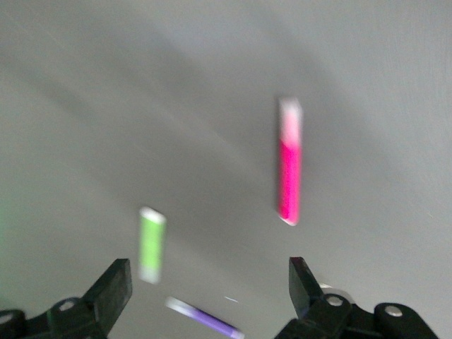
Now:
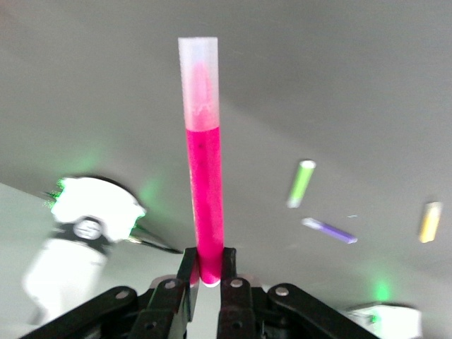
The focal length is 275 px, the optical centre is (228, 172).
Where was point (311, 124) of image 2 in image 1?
[145, 153]
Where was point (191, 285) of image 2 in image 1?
on the gripper
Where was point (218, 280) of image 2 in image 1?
moved
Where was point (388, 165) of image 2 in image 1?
[258, 227]
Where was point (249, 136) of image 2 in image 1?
[68, 164]
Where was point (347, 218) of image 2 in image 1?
[224, 303]
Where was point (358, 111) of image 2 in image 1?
[202, 138]
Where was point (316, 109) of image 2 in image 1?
[147, 130]
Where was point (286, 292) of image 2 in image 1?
on the gripper
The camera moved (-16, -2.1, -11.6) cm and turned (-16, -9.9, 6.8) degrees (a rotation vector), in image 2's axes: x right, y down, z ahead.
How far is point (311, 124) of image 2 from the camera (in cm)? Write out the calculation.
Match in image 1: (145, 153)
Lens distortion: small
With the camera's turn undone = (145, 153) rotated by (16, 9.9, -6.8) degrees = (186, 82)
Shift in x = 186 - 311 = -125 px
Pixels from centre = 186 - 228 = -42 px
Depth = (focal length · move right - pixels from centre · move ahead) / shift = (275 · (-16) - (-42) · (-11.6)) / (-125) = (-4400 - 487.2) / (-125) = -4887.2 / (-125) = 39.1 cm
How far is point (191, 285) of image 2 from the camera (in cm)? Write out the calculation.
Match in image 1: it moves with the camera, so can't triangulate
Depth ≈ 13.5 cm
